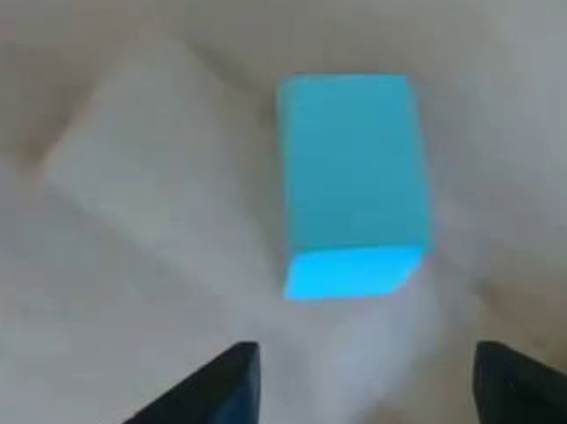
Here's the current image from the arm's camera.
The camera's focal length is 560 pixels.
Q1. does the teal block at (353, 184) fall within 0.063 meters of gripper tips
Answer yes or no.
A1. yes

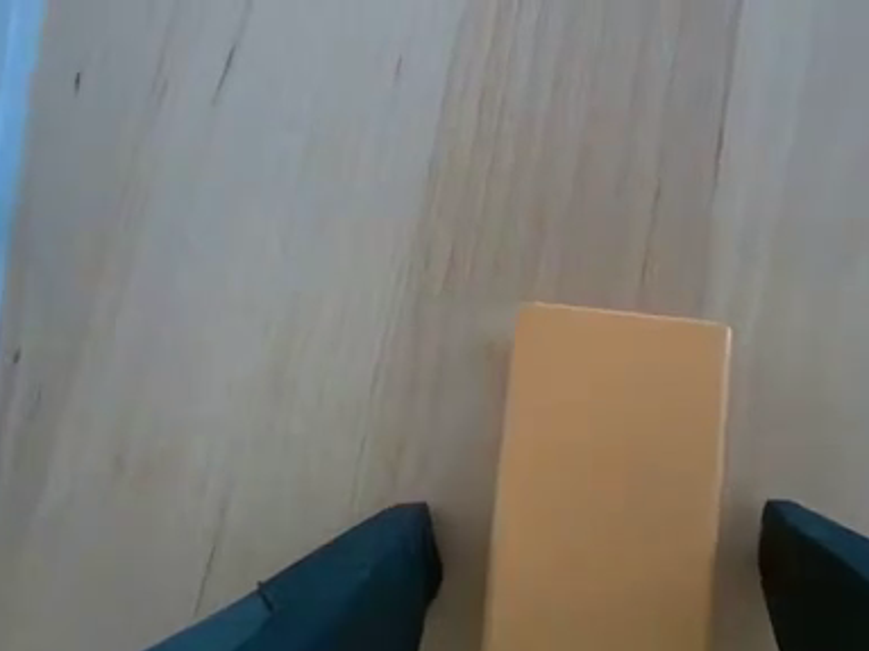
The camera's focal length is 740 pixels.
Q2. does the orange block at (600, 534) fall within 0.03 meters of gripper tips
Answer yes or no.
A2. yes

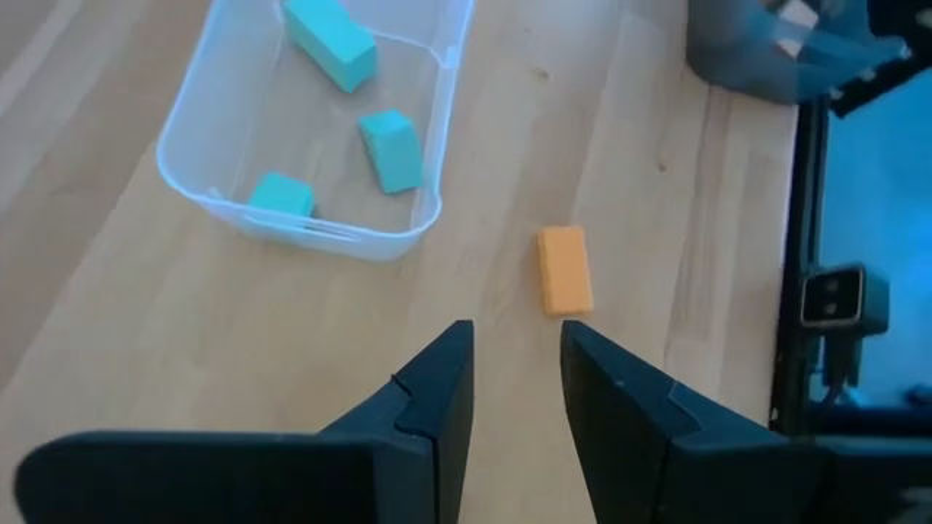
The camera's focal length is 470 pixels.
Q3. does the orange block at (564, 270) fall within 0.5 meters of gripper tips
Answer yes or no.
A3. yes

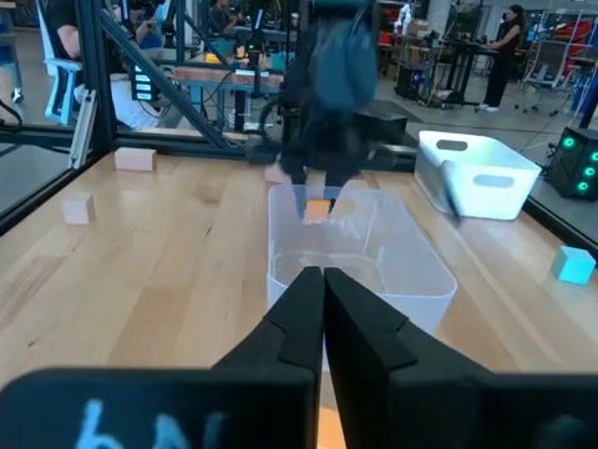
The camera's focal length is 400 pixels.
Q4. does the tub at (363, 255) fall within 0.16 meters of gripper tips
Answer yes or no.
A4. no

